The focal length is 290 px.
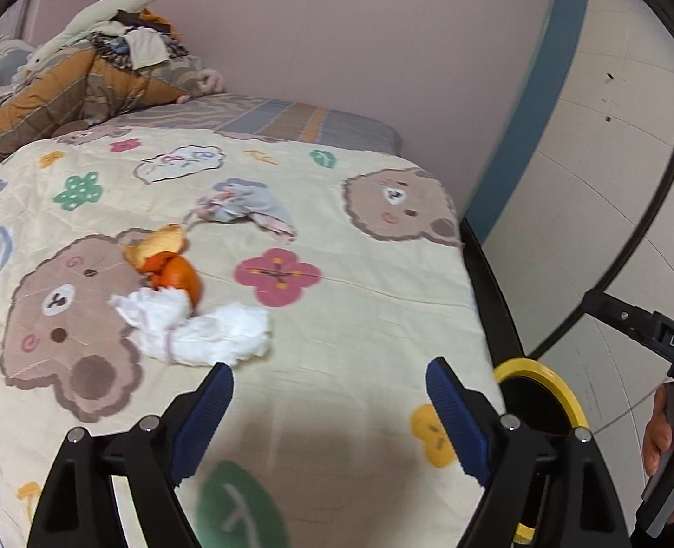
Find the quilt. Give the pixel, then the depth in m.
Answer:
(352,308), 0.267 m

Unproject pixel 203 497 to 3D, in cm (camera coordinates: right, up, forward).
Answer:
(-7.6, -12.6, 11.2)

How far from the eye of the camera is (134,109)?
872 millimetres

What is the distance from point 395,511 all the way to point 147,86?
57.46 inches

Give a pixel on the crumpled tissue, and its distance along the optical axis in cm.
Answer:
(199,331), 18.2 cm

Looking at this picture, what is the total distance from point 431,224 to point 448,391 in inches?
13.20

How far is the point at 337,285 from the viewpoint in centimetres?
28.3

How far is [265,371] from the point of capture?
0.638 ft

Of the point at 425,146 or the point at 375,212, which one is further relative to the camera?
the point at 425,146

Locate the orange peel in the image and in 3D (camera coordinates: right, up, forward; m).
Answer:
(171,266), at (-0.144, 0.008, 0.220)

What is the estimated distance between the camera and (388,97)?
135.7 centimetres

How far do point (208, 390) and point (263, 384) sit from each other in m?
0.107

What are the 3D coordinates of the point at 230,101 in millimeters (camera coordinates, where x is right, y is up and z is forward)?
(-529, 881, 1181)

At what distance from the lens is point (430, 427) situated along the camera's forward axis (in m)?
0.199

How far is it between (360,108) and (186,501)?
1.702 metres

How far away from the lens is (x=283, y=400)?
181mm

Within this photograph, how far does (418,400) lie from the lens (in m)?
0.216

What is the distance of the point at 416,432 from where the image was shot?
0.635 ft

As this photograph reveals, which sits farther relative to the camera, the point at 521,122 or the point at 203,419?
the point at 521,122

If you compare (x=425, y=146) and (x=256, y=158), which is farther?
(x=425, y=146)
